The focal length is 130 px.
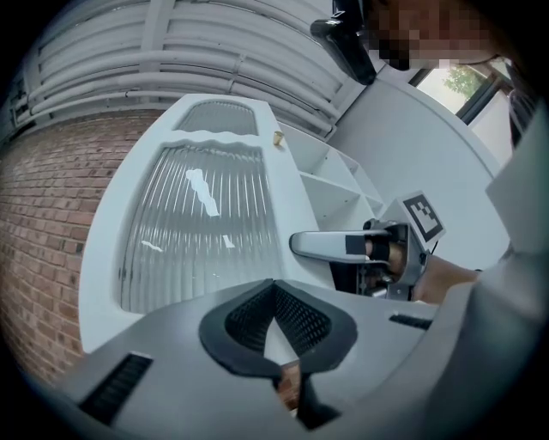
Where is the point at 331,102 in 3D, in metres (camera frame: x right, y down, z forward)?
(0.680, -1.376, 1.161)

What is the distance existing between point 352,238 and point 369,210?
47.1 centimetres

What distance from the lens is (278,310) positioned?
0.310 feet

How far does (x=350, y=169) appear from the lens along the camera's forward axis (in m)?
0.768

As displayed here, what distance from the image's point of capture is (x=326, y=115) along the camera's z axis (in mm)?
1034

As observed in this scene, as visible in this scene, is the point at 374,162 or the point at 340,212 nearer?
the point at 340,212

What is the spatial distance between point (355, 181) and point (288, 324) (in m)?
0.618

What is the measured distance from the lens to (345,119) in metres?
1.176

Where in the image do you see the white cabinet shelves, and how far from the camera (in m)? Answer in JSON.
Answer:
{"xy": [339, 186], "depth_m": 0.423}

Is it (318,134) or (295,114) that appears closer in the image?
(295,114)

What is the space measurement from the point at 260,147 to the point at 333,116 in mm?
1312

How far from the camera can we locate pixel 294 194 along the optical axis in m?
0.175

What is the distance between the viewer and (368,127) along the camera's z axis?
949 millimetres

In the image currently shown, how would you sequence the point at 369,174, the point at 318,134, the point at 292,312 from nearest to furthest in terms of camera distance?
the point at 292,312
the point at 369,174
the point at 318,134

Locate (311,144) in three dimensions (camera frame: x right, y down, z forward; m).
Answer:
(0.193, -0.379, 0.602)

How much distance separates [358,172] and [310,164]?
36.7 centimetres

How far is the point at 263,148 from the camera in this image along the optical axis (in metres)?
0.206

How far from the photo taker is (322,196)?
1.488ft
